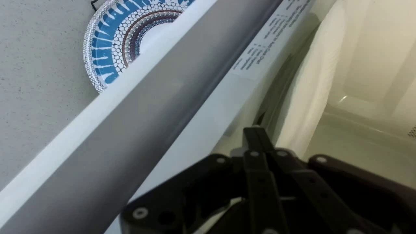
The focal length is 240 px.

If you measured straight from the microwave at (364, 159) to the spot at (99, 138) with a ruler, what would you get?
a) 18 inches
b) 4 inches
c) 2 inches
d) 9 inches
a
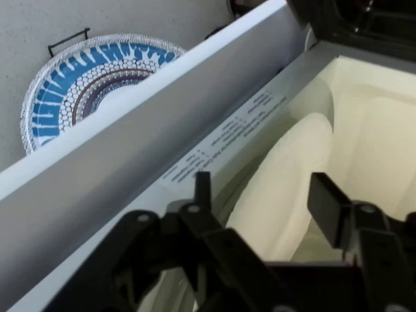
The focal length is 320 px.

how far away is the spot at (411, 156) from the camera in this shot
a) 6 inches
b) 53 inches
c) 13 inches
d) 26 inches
c
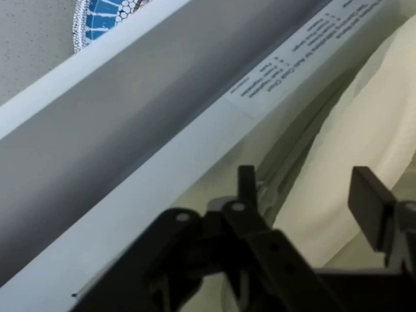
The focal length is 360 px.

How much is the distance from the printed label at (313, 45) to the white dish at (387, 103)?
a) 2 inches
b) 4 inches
b
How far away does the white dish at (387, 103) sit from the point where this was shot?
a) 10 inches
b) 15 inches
a
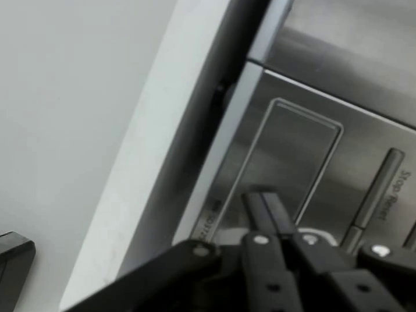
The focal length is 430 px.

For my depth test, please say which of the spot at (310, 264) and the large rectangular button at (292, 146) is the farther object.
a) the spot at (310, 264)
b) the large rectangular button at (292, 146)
b
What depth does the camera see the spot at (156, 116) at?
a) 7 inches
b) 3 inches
a
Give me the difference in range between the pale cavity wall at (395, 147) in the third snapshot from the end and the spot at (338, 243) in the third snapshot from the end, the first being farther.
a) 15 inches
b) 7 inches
b
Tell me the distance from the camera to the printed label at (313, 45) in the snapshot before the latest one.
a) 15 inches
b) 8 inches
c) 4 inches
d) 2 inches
b
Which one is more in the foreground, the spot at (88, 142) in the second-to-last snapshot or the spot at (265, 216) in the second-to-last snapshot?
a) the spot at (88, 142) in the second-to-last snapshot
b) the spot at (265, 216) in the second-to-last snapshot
a
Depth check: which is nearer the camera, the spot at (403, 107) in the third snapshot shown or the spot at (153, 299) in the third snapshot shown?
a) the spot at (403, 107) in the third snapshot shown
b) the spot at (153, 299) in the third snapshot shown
b
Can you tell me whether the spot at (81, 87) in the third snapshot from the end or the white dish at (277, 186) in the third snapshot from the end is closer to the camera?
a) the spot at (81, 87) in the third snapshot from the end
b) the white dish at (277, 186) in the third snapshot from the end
b
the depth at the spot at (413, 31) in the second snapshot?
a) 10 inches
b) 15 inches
a
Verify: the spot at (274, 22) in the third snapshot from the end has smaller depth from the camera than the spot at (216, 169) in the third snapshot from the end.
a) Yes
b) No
b
